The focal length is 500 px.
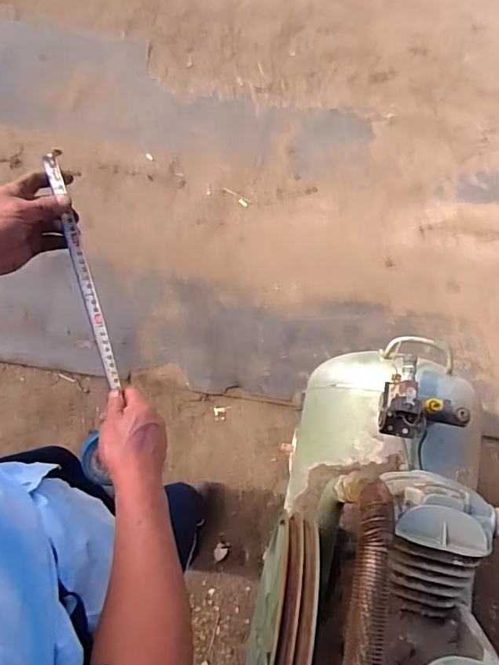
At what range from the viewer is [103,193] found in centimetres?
162.3

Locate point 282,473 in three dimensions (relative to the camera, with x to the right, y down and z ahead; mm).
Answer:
(94, 404, 1421)

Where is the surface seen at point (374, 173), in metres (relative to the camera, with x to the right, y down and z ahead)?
(0.424, -0.541, 1.689)

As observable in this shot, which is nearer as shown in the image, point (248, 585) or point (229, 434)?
point (248, 585)

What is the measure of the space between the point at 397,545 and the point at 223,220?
3.905 ft

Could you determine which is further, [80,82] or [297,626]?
[80,82]

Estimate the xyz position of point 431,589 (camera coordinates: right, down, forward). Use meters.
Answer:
(0.234, 0.331, 0.635)

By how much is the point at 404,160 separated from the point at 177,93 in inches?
32.63

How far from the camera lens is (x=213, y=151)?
5.581 feet

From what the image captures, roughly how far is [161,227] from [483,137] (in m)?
1.174

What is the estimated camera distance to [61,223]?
613mm

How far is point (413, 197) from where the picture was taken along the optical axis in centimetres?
167.6

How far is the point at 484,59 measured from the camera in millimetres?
1849

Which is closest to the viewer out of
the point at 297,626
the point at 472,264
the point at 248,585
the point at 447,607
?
the point at 297,626

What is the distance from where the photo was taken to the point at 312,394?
3.611 feet

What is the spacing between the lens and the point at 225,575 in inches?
52.51

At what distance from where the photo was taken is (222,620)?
1300mm

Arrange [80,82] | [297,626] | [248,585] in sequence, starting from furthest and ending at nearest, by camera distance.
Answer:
[80,82], [248,585], [297,626]

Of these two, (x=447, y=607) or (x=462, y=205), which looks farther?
(x=462, y=205)

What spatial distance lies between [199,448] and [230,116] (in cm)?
113.6

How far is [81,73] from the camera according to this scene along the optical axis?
1768 mm

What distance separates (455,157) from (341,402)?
1.148 m

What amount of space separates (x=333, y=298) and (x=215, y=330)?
1.284 ft
